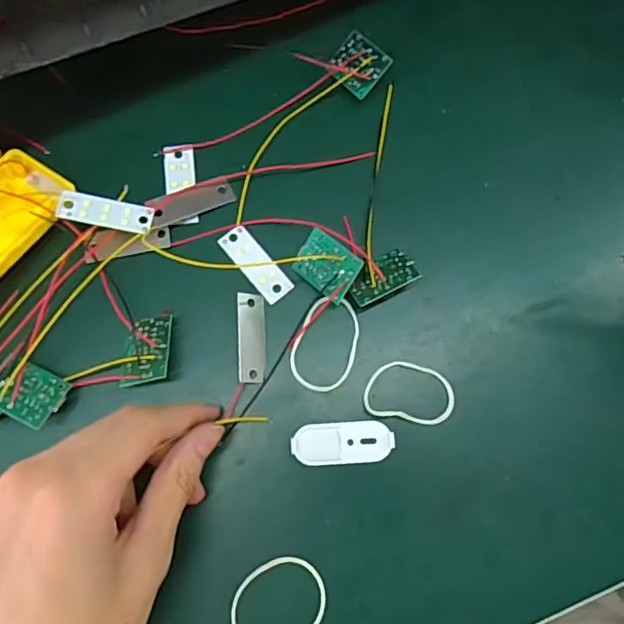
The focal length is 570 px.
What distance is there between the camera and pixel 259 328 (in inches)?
11.56

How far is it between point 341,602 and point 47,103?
0.307 m

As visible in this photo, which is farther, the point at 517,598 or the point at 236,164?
the point at 236,164

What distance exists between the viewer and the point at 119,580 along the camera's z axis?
0.214 metres

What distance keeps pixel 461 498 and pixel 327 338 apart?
10.3cm

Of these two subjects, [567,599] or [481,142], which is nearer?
[567,599]

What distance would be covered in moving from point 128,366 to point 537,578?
0.730ft

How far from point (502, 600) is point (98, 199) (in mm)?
280

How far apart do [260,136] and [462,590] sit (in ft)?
0.843

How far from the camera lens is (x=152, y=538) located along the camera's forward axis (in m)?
0.229

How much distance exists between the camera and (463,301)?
30.4 cm

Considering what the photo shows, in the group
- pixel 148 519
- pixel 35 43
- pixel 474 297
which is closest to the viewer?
pixel 148 519

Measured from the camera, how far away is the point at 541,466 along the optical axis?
28.8 centimetres

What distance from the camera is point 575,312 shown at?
30.6 cm

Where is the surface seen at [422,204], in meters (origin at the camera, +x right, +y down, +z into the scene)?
(0.061, -0.060, 0.314)

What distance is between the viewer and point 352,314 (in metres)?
0.296

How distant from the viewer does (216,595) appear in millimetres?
268

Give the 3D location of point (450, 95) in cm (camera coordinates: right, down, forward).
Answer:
(8.1, -12.7, 33.2)

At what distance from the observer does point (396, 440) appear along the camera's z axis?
0.929 feet

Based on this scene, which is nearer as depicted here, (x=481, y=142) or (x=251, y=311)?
(x=251, y=311)

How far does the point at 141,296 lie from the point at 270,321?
0.073 m

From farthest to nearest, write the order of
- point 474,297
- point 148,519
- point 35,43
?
1. point 474,297
2. point 35,43
3. point 148,519

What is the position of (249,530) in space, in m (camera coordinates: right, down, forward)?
(-0.030, 0.105, 0.273)
